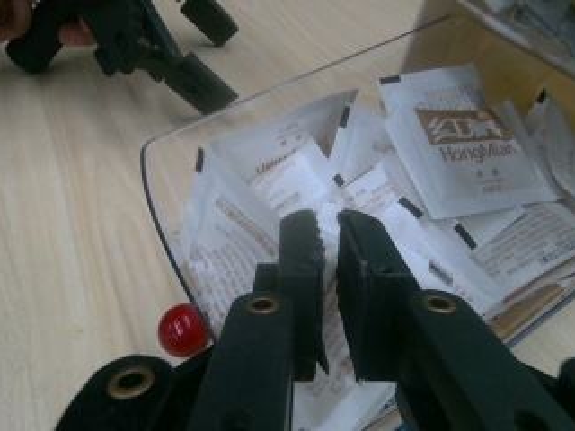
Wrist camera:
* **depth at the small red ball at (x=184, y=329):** 12.2 centimeters
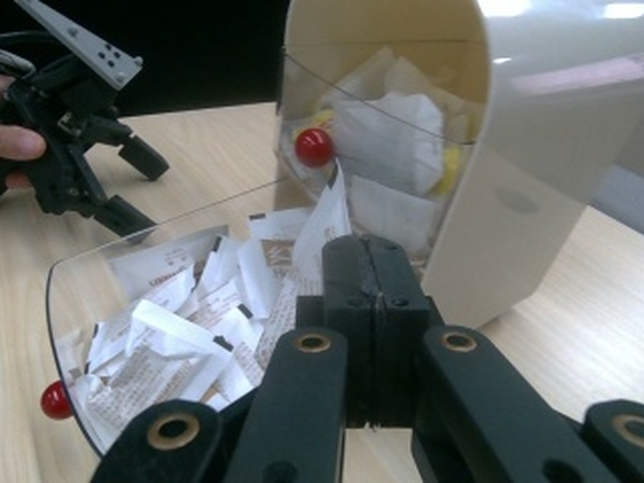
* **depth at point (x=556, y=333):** 31.9 centimeters
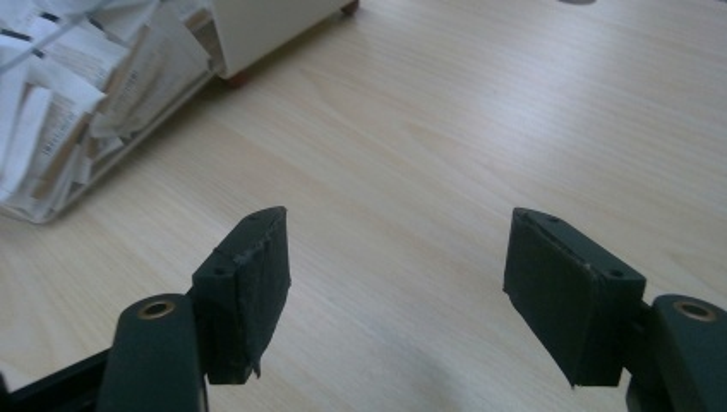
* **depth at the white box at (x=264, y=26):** 21.4 centimeters
